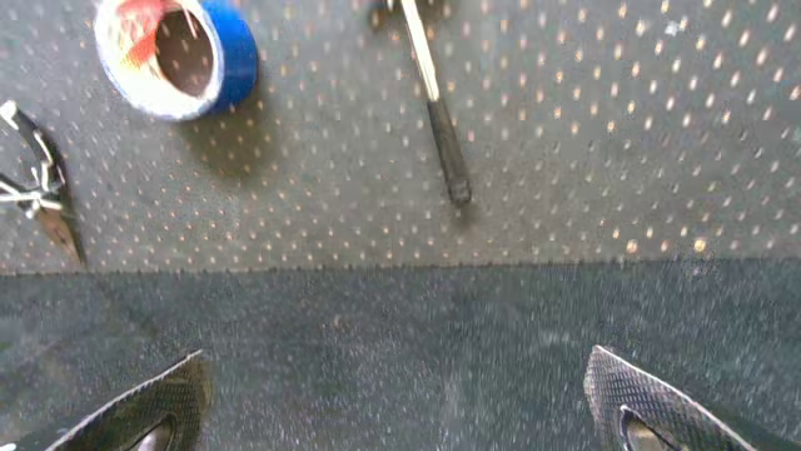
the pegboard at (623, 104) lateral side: Right
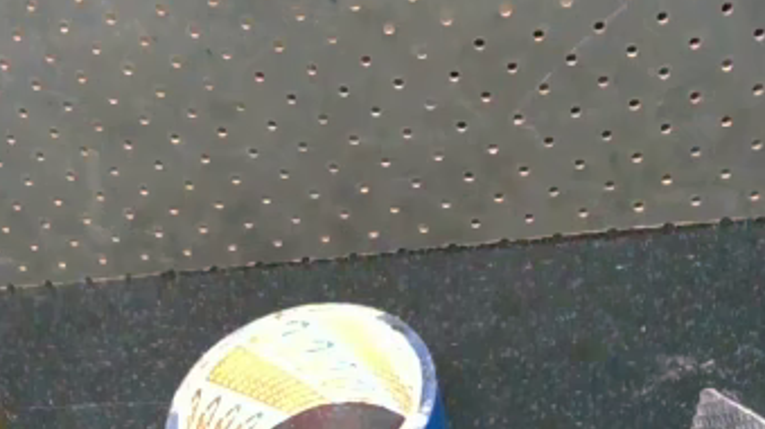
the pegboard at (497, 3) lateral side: Right
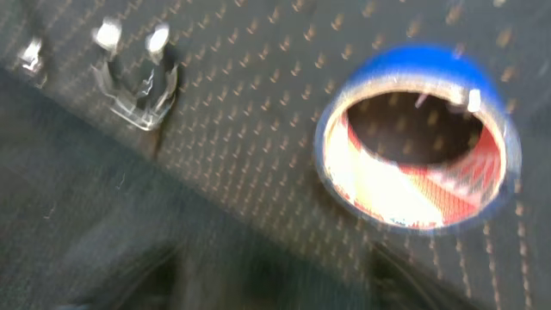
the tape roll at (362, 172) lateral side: Right
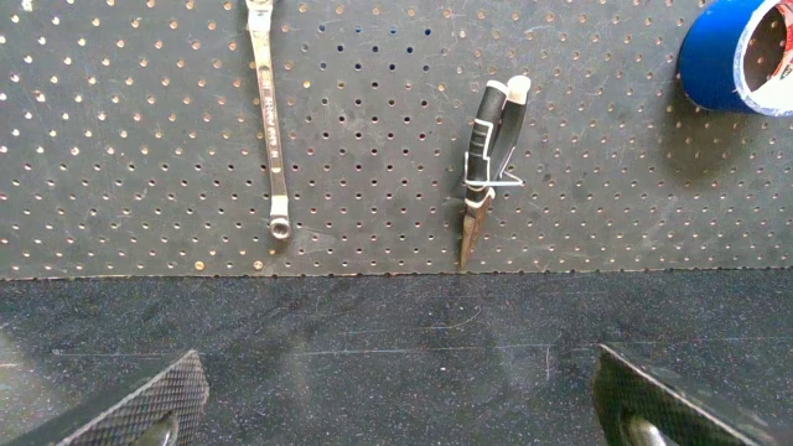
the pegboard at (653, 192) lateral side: Right
